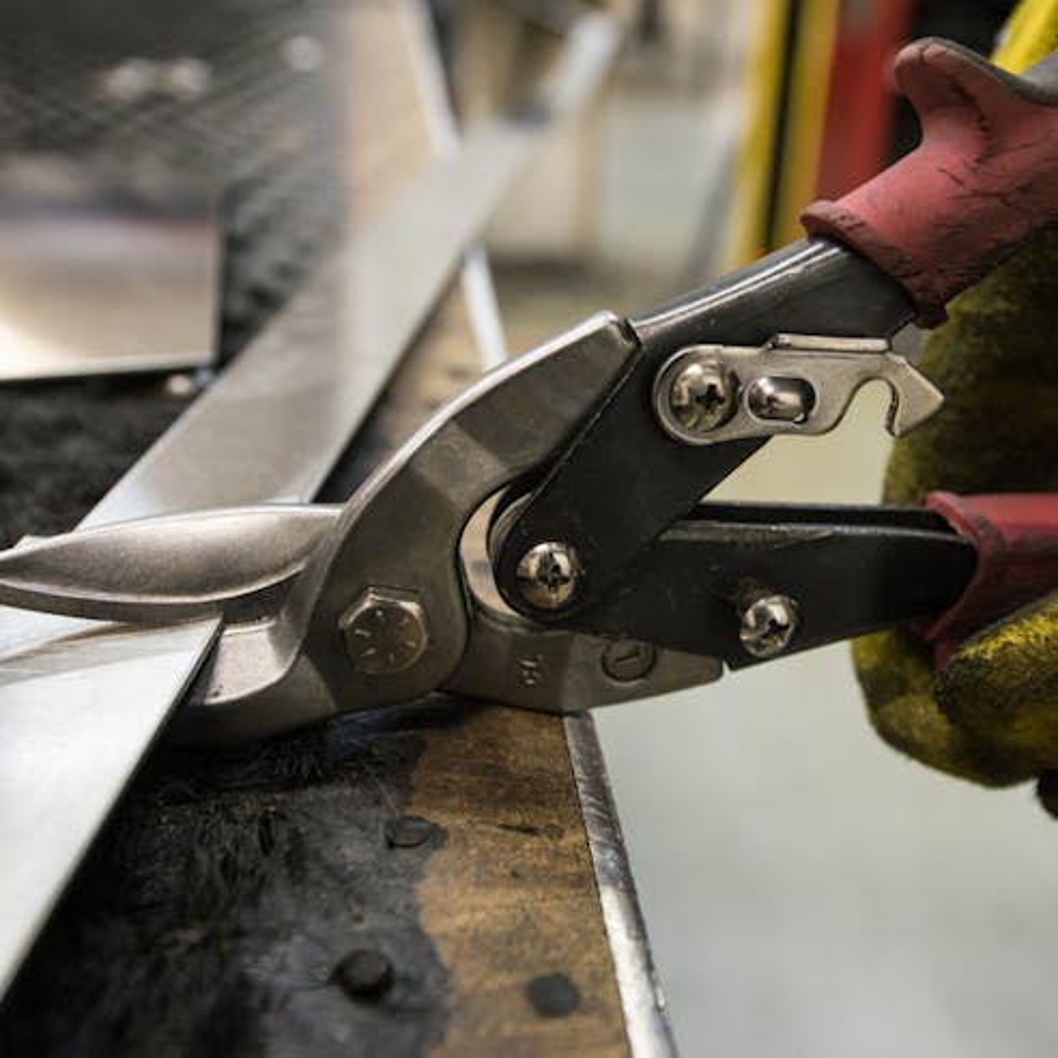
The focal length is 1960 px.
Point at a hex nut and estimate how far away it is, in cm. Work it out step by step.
Position in the image: (383, 631)
Opposite edges: (358, 672), (409, 592)
Size in pixels = sqrt((409 - 358)^2 + (672 - 592)^2) = 95 px
True size: about 1.3 cm
Depth = focal length * true size / size in pixels = 1960 * 1.3 / 95 = 26.8 cm
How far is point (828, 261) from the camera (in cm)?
26.3
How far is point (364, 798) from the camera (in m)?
0.261
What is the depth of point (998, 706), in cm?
27.4
